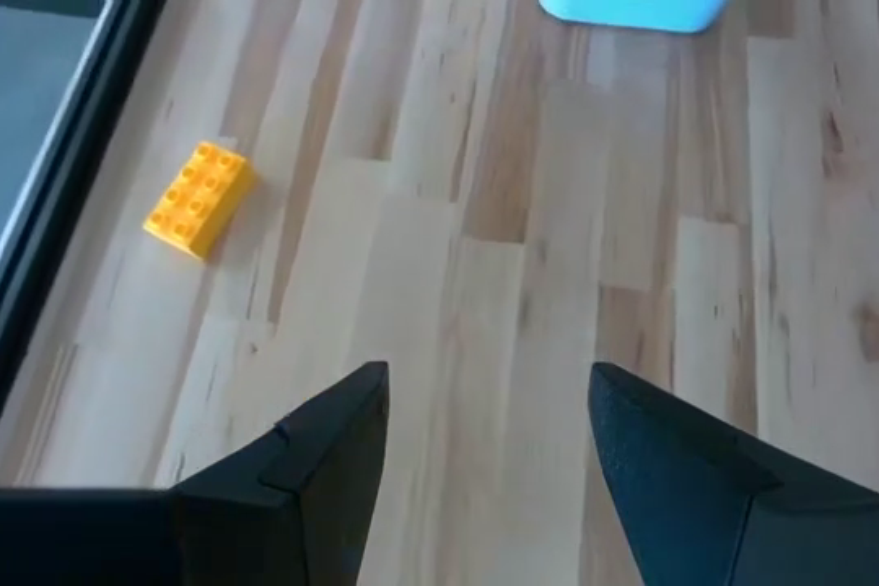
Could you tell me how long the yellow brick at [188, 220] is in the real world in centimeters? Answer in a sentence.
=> The maximum extent of the yellow brick at [188, 220] is roughly 6.4 cm.
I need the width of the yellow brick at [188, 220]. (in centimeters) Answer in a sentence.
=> The breadth of the yellow brick at [188, 220] is about 3.6 cm.
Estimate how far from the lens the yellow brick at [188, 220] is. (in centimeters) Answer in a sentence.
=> Measured from the camera, the yellow brick at [188, 220] is 29.9 cm away.
